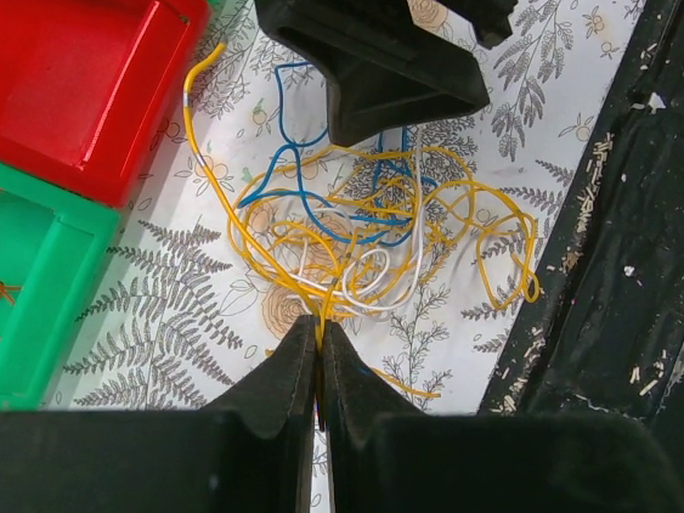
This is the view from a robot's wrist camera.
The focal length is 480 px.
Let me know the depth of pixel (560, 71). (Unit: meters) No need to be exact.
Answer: The depth is 0.28 m.
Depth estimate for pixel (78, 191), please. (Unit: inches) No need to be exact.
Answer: I'd say 9 in.
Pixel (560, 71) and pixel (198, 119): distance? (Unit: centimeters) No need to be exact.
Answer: Roughly 21 cm.
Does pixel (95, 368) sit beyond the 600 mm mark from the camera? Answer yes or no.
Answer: No
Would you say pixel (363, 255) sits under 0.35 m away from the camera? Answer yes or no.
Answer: Yes
